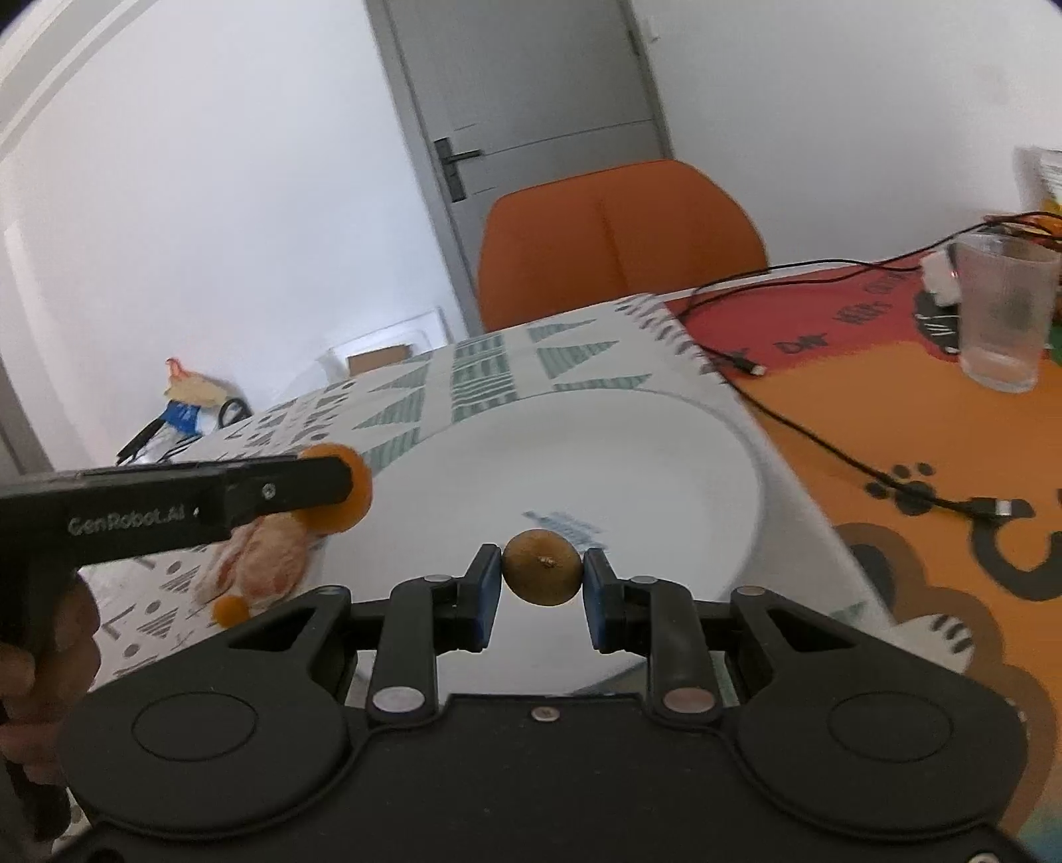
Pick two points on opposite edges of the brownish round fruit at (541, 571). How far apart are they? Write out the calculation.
Real span: about 2.0 cm
Edges: (538, 604), (545, 530)
Span in the image = sqrt((545 - 538)^2 + (604 - 530)^2) = 74 px
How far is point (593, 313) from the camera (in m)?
0.543
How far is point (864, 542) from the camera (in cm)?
19.2
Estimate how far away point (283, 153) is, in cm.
139.2
